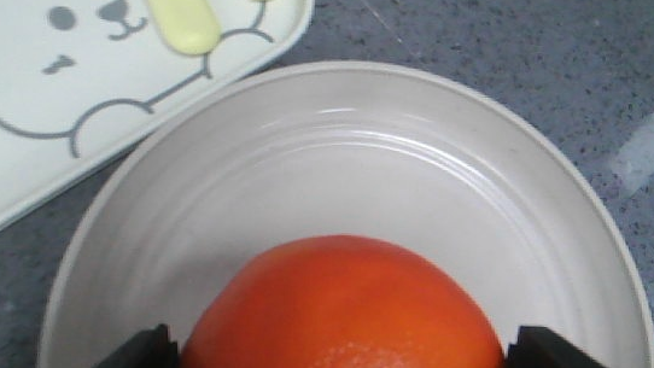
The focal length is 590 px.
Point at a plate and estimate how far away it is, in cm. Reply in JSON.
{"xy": [398, 155], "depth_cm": 23.1}
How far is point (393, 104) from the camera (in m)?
0.224
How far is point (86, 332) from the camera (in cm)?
18.0
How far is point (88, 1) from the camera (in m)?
0.224
